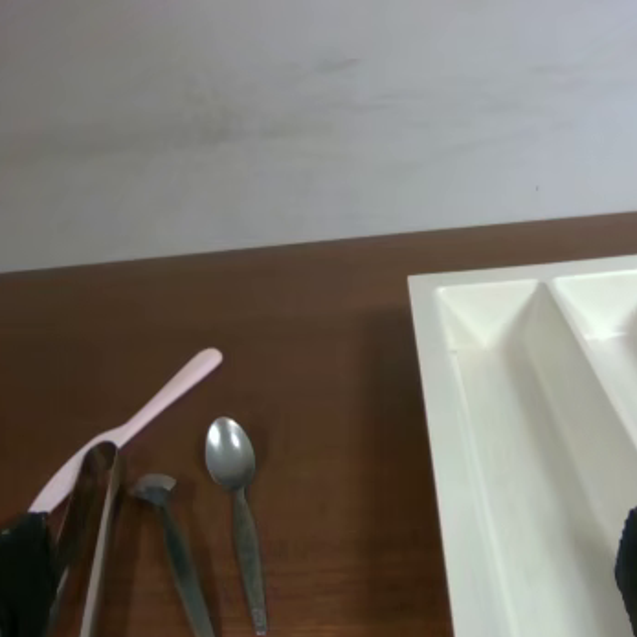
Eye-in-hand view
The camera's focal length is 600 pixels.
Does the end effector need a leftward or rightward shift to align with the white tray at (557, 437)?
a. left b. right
b
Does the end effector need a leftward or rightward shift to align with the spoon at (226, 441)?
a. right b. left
b
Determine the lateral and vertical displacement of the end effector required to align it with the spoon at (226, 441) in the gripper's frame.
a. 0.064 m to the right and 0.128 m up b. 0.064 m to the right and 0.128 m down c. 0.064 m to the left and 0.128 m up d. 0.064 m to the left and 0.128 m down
d
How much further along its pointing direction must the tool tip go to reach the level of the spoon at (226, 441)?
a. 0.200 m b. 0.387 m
a
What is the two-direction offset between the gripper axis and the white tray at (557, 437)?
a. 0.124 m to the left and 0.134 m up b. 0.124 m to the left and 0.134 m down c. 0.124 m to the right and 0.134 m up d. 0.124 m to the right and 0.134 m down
d
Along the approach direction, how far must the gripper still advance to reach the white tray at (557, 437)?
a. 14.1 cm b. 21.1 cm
b
